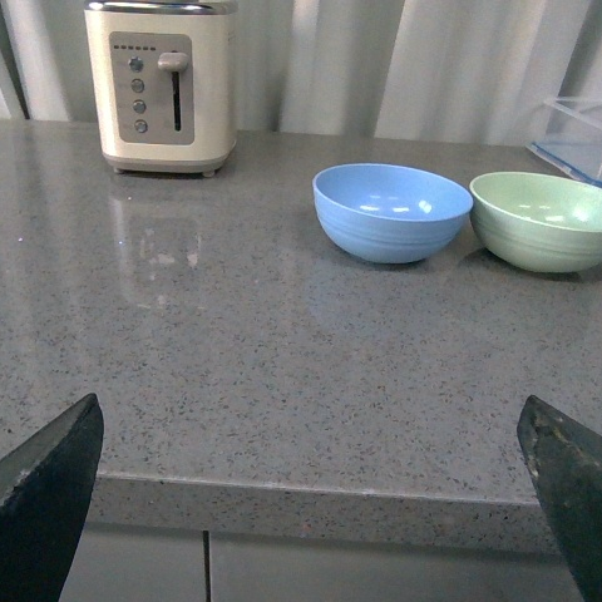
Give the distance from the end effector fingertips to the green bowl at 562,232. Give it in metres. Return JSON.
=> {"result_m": 0.352}
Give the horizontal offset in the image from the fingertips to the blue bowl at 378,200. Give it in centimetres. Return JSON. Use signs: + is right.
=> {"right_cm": 10.5}
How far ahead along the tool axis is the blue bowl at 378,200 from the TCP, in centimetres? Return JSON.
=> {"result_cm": 38.7}
